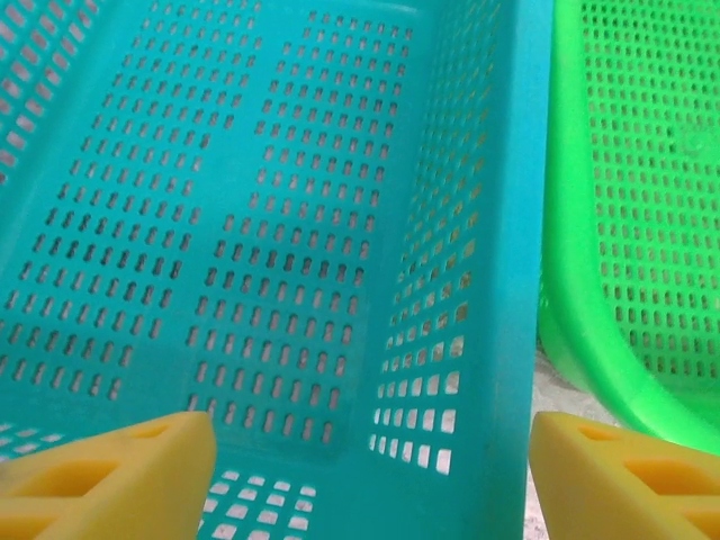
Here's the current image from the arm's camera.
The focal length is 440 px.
**Question:** Would lifting the bright green perforated plastic basket at pixel <631, 297> straight up in the picture leave it on the left side of the image? Return JSON.
**Answer:** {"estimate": "no"}

**Question:** If the camera turned away from the bright green perforated plastic basket at pixel <631, 297> by mistake, from which edge of the view would the bright green perforated plastic basket at pixel <631, 297> leave, right or left? Return JSON.
**Answer:** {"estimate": "right"}

